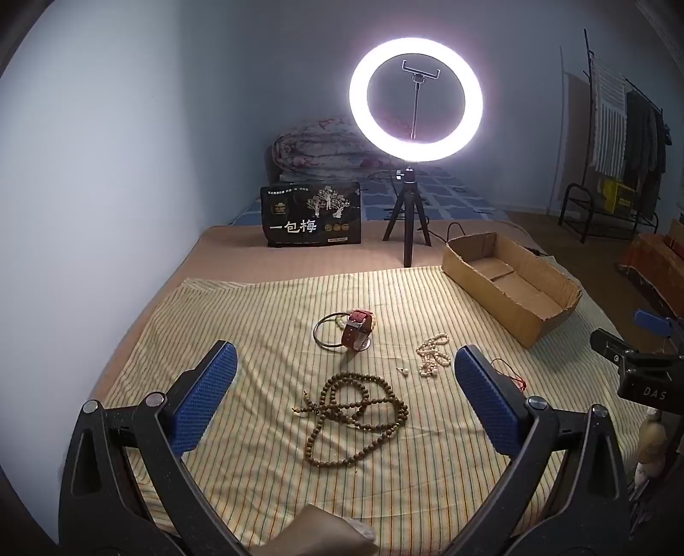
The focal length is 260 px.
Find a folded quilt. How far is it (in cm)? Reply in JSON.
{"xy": [316, 148], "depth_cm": 118.5}
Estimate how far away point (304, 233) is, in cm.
62.1
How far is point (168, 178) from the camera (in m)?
0.509
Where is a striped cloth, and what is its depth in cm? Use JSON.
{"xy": [257, 308], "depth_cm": 44.0}
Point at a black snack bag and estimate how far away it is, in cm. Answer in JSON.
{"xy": [314, 216], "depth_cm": 60.7}
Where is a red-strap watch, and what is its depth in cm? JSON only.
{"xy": [357, 329], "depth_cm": 33.1}
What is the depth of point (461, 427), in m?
0.243
